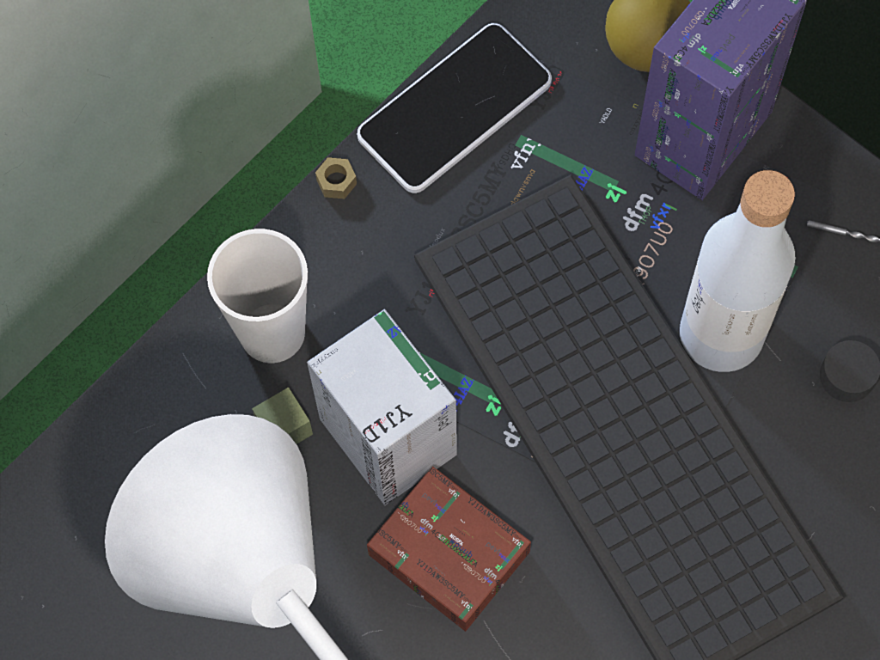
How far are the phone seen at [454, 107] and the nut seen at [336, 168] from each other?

Approximately 0.10 metres.

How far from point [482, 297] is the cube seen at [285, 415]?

Around 0.16 metres.

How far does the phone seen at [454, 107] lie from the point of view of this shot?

Maybe 1.44 metres.

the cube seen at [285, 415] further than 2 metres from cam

Nope

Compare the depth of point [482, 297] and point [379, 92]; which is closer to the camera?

Point [482, 297] is closest.

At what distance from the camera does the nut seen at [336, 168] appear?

Maybe 1.42 metres.

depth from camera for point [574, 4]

That's 1.48 metres.

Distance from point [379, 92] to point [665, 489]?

1.04 metres

